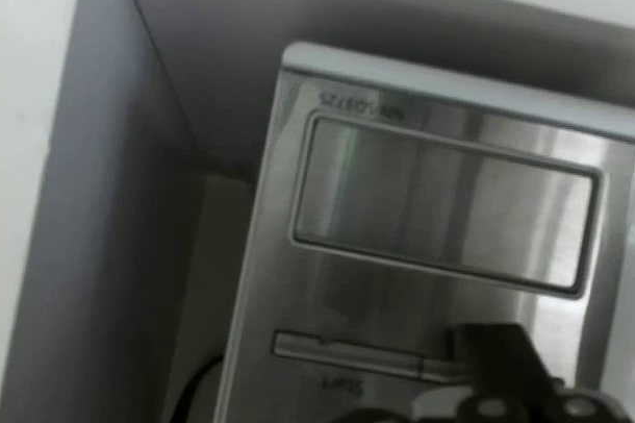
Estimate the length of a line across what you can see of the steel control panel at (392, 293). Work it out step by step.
Real span ≈ 8.4 cm
Edge pixels: (242, 265), (605, 334)
Span in pixels = √((605 − 242)² + (334 − 265)²) = 369 px
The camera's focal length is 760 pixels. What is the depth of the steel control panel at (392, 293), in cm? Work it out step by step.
Distance from the camera = focal length × real span / span in pixels = 760 × 8.4 / 369 = 17.3 cm
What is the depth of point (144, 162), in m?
0.272
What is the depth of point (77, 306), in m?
0.211
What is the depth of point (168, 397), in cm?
50.7
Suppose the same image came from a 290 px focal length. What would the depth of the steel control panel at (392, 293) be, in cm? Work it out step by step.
Distance from the camera = focal length × real span / span in pixels = 290 × 8.4 / 369 = 6.6 cm
